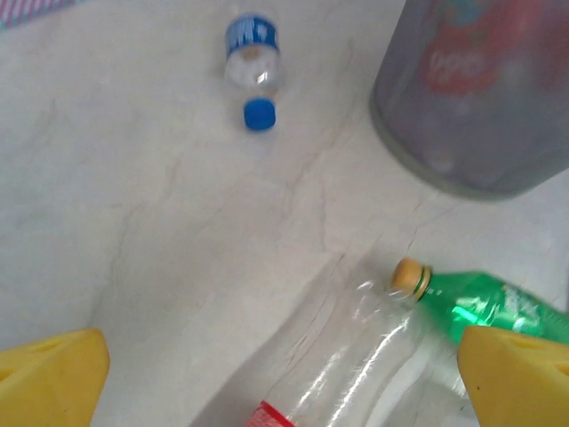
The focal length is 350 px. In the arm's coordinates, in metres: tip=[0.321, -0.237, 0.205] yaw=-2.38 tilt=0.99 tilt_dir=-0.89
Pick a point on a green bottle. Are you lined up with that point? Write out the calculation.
Green bottle: at (460, 300)
Spot straight below the gripper: (247, 391)
Gap right in the image ≈ 0.147 m
Gap up in the image ≈ 0.056 m
Image right, in the arm's axes = (cos(yaw), sin(yaw)) = (cos(-2.38), sin(-2.38)) = (-0.724, -0.690)
Image up, in the arm's axes = (-sin(yaw), cos(yaw)) = (0.690, -0.724)
Move = gap right * image right + gap up * image up = 0.147 * (-0.724, -0.690) + 0.056 * (0.690, -0.724) = (-0.068, -0.142) m
Target = tip + move = (0.321, -0.237) + (-0.068, -0.142) = (0.253, -0.379) m
Distance to move = sqrt((-0.068)^2 + (-0.142)^2) = 0.157 m
Lined up (within 0.02 m)? 0.157 >= 0.02, so no
